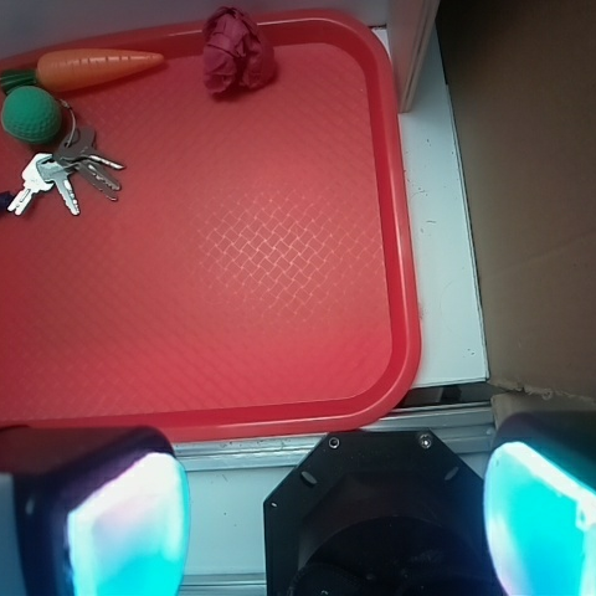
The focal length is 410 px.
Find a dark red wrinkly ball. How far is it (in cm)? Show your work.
Pixel: (236, 52)
Edges: (203, 56), (268, 41)
Size in the image = sqrt((268 - 203)^2 + (56 - 41)^2) = 67 px
Physical size: about 4.7 cm
Distance = focal length * physical size / size in the image = 410 * 4.7 / 67 = 28.8 cm
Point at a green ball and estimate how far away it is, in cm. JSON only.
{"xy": [31, 114], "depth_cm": 28.2}
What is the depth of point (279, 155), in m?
0.30
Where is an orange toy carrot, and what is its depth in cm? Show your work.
Pixel: (93, 66)
Edges: (79, 48), (83, 87)
Size in the image = sqrt((83 - 79)^2 + (87 - 48)^2) = 39 px
Physical size: about 2.8 cm
Distance = focal length * physical size / size in the image = 410 * 2.8 / 39 = 29.4 cm
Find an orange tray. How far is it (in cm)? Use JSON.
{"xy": [257, 250], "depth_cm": 29.2}
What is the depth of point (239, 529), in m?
0.28
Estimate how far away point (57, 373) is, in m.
0.28
